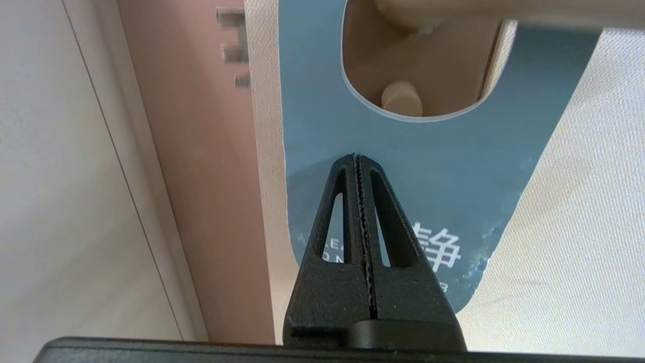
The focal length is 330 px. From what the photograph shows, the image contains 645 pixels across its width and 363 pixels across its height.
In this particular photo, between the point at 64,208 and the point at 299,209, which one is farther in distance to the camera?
the point at 64,208

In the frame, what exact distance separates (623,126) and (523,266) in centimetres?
9.8

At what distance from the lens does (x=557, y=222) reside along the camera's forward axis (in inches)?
7.18

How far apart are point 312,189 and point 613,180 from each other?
15.6 cm

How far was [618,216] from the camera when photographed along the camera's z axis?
173 mm

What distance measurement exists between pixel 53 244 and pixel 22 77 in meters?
0.176

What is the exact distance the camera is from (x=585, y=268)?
0.639 feet

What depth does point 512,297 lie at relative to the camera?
0.727ft

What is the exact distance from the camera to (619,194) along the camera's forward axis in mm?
167

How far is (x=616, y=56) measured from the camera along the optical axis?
0.136 metres

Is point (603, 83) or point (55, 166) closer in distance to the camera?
point (603, 83)

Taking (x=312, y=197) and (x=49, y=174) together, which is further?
(x=49, y=174)

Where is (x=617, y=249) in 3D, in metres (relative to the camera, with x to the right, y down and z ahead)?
(0.170, 0.039, 0.183)

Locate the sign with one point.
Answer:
[313, 116]

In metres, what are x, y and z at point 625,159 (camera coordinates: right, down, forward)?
(0.150, -0.011, 0.157)

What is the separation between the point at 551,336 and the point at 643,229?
105 millimetres

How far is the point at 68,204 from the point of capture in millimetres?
355

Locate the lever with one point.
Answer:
[504, 10]

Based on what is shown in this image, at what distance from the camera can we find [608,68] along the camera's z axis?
0.139 meters
